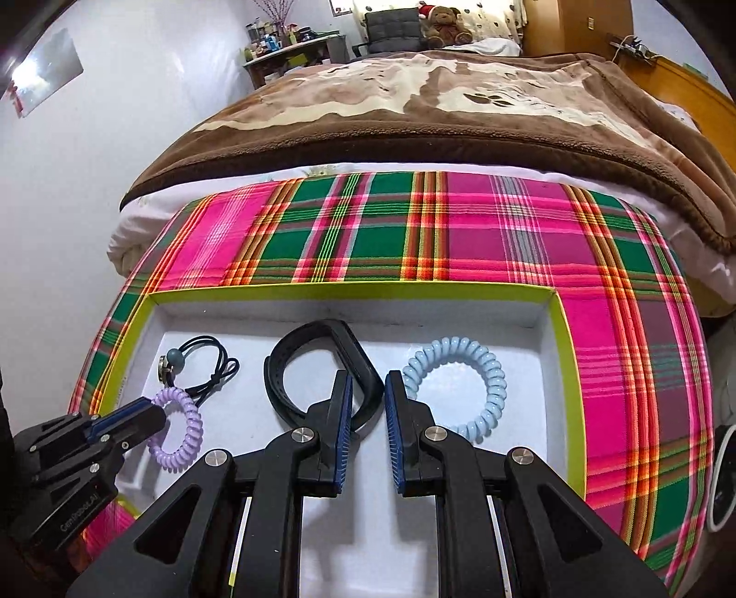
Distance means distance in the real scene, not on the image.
1. What's the straight distance from the spot at pixel <508, 448> over to the spot at pixel <419, 446>?
2.7 in
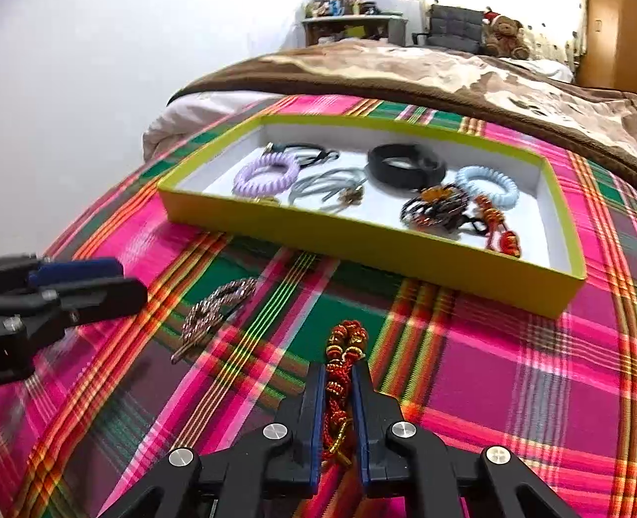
2. What's the straight distance from the spot at pixel <545, 212> over to the spot at pixel <508, 107>?
24.8 in
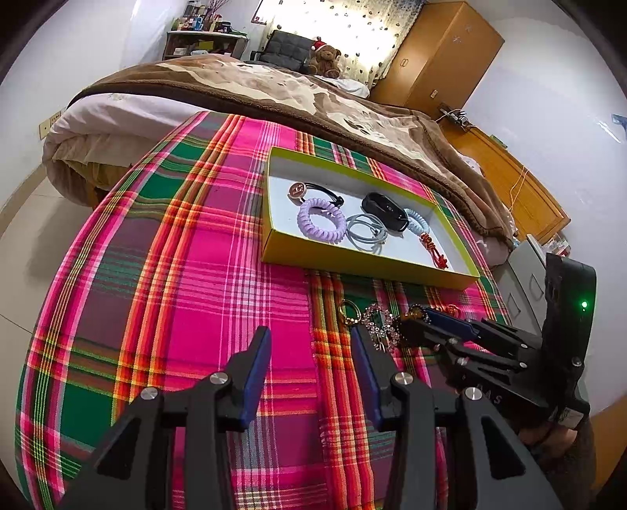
3. What's the straight distance from the spot at pixel <158, 430> over to the spot at pixel <137, 291>?
4.2 in
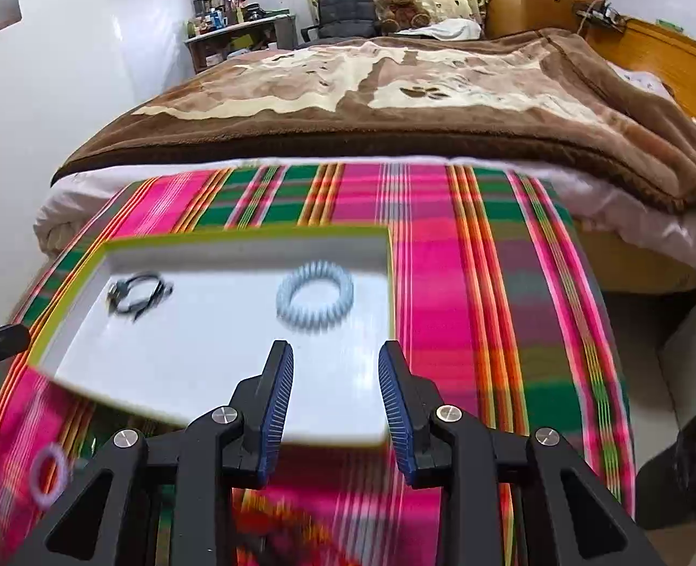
4. What's the straight distance from the spot at pixel <222, 223> over to the spot at pixel <109, 37>?
74.3 in
